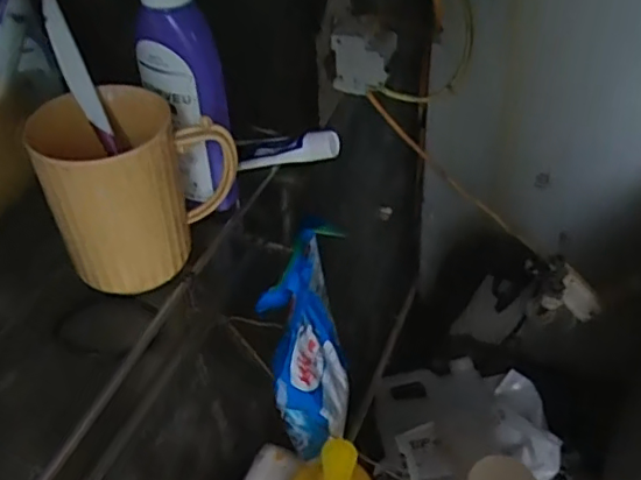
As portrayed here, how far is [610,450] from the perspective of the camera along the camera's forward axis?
151.5 centimetres

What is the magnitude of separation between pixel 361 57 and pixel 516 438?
95.7 cm

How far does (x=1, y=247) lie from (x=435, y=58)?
979 mm

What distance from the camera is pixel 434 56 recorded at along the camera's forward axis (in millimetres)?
1254

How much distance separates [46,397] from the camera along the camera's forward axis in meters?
0.491

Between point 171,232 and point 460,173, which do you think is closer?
point 171,232

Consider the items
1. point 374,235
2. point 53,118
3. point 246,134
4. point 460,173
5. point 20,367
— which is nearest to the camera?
point 53,118

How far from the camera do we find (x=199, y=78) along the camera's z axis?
430 mm

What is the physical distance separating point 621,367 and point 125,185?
4.121ft

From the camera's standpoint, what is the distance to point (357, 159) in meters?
1.098

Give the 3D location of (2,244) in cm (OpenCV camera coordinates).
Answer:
(-20.5, 0.3, 43.9)

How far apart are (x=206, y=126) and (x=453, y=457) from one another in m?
1.102

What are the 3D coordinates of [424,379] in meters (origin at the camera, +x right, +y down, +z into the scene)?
(0.220, 0.294, 1.430)

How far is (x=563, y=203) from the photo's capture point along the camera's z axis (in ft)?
4.724

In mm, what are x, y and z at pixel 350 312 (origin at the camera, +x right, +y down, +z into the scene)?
(54, 132, 1227)

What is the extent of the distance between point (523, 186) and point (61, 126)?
1.168m

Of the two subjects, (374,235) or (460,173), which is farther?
(460,173)

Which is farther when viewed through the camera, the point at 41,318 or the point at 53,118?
the point at 41,318

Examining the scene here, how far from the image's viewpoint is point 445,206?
137.7cm

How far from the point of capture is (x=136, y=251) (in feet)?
1.361

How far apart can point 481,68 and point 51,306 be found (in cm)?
90.9

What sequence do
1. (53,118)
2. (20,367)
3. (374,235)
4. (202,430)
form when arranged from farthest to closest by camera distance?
1. (374,235)
2. (202,430)
3. (20,367)
4. (53,118)

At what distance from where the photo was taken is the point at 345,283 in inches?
47.32
